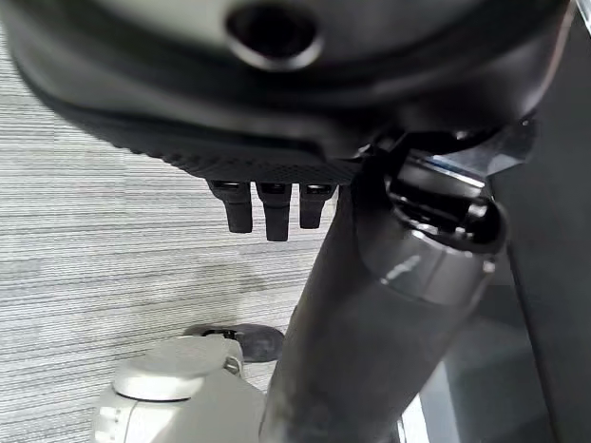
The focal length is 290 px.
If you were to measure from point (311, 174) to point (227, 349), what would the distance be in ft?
0.85

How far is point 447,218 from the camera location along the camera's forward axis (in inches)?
2.51

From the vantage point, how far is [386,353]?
0.07 meters

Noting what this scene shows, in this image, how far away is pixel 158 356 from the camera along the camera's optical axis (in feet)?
0.87

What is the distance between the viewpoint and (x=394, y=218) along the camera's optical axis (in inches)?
2.39

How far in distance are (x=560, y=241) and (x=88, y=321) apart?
878 mm

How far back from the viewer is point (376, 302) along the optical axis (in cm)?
6.2

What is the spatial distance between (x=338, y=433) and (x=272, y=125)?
3.18 inches

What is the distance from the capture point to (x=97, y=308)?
0.54 metres

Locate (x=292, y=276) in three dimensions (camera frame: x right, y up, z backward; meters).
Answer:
(-0.007, -0.126, -0.654)

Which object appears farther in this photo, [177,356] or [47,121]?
[47,121]

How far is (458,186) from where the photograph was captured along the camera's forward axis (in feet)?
0.21

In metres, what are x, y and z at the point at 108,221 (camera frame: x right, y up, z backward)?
(-0.362, 0.000, -0.585)

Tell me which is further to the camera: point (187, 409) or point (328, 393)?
point (187, 409)

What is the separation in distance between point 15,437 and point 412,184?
0.72 metres

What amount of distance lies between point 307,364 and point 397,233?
44 millimetres

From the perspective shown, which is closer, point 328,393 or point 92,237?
point 328,393

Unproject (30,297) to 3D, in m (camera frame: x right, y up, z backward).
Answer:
(-0.461, -0.133, -0.521)

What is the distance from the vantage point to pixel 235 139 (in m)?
0.06

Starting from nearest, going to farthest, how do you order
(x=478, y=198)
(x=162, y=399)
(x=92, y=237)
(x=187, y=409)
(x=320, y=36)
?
(x=320, y=36)
(x=478, y=198)
(x=187, y=409)
(x=162, y=399)
(x=92, y=237)

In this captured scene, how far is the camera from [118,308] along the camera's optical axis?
0.55m

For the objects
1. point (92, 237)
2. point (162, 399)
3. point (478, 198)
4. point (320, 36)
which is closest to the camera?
point (320, 36)
